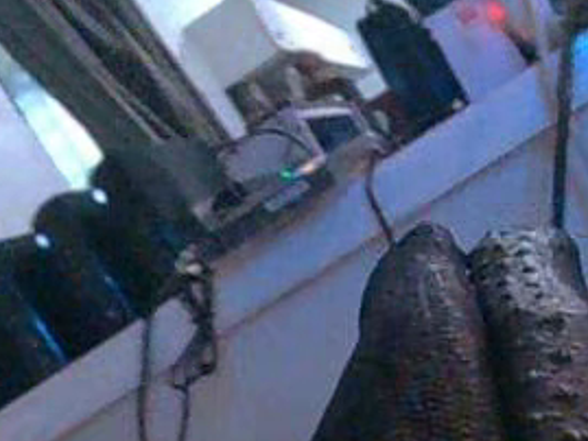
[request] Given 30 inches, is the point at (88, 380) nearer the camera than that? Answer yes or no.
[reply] yes
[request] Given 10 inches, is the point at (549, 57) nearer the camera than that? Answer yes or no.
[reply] no
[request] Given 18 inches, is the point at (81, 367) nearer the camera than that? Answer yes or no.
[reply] no
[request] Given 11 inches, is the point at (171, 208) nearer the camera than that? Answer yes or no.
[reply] no
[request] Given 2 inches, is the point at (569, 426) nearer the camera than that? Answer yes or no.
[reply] no
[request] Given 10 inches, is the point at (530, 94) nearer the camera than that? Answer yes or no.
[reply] no
